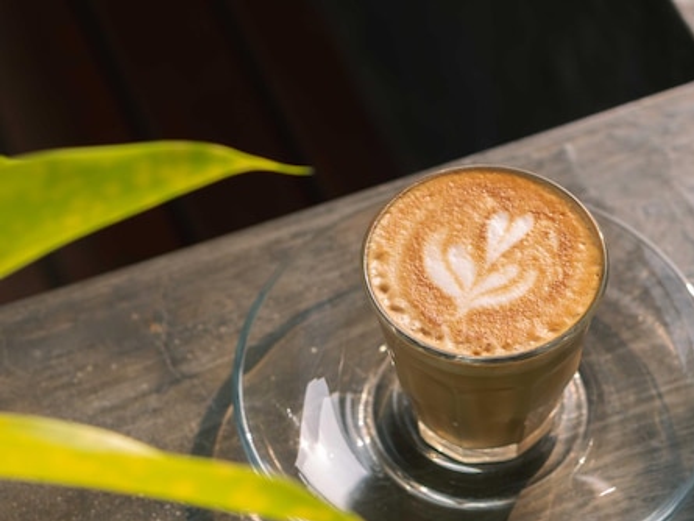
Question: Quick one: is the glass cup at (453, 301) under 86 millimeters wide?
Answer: Yes.

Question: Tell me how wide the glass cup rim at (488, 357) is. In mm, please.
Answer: About 72 millimeters across.

